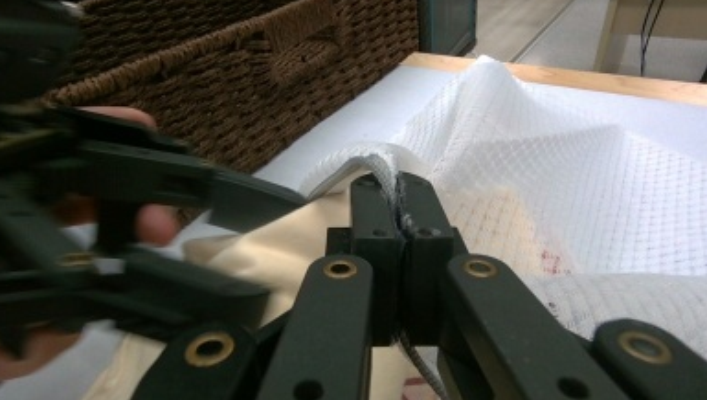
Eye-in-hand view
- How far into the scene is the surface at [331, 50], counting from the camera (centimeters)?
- 35.9 cm, roughly.
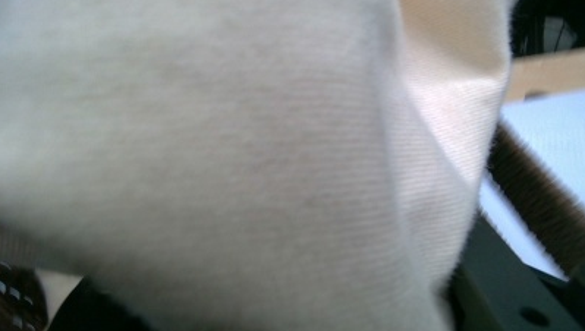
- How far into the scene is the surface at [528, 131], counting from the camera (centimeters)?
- 32.0 cm, roughly.
